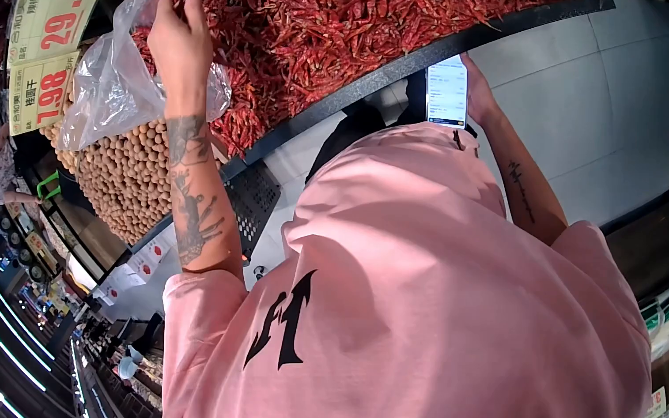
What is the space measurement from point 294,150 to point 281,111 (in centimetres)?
114.7

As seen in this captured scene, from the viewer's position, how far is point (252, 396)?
5.74 inches

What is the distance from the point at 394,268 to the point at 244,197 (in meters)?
1.197

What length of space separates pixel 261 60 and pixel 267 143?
6.48 inches

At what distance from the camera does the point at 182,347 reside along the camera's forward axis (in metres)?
0.219

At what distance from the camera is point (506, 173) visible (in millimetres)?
362

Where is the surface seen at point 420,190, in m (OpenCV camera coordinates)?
(0.087, -0.019, 0.264)

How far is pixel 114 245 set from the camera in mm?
1866

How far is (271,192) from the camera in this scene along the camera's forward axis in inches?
58.16

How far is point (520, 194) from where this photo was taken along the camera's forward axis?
334 mm

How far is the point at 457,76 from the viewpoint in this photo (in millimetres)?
405

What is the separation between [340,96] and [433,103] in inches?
7.13

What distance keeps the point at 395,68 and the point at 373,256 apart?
0.275 m

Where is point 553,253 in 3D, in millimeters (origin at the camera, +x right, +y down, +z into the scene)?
(182, 36, 167)

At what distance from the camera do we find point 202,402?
155 millimetres

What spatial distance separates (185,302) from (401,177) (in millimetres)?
274

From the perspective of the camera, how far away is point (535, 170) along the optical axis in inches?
12.61

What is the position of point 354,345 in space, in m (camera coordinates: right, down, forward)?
(0.013, 0.090, 0.161)
